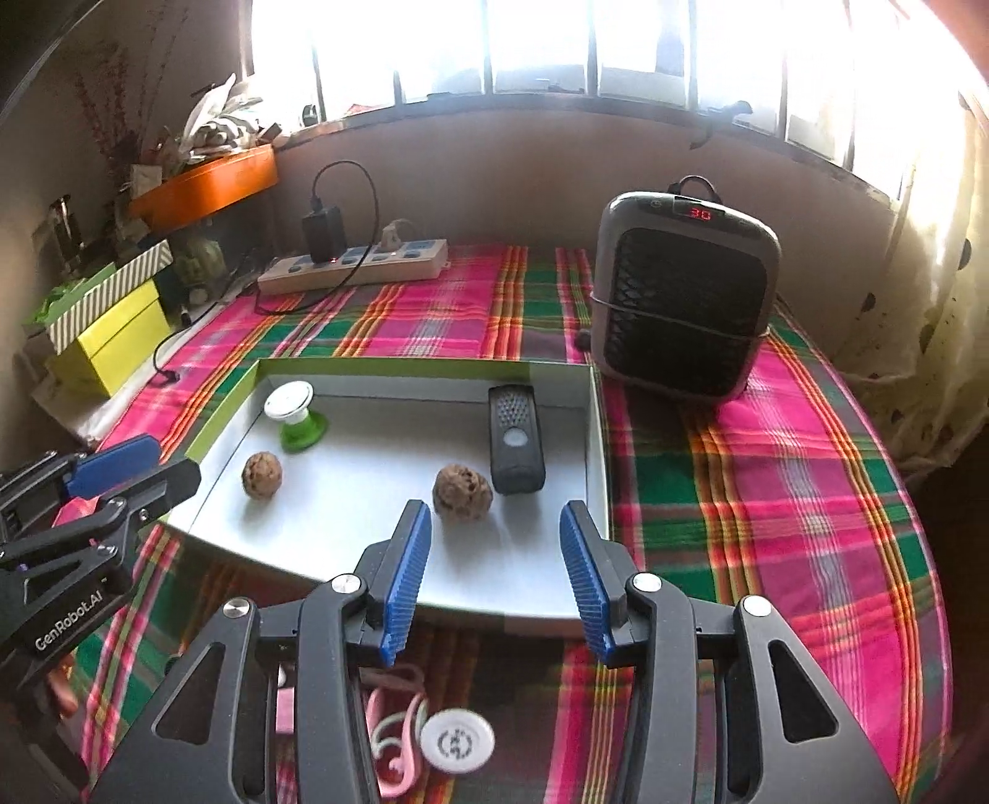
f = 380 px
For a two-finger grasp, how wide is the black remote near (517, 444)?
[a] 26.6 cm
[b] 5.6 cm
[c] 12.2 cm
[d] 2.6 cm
d

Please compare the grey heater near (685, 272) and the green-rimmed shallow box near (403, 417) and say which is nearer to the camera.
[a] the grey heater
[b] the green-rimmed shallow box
a

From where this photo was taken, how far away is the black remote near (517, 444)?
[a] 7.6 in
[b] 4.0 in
a

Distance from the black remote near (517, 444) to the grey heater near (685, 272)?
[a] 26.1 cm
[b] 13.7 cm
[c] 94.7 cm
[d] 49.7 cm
b

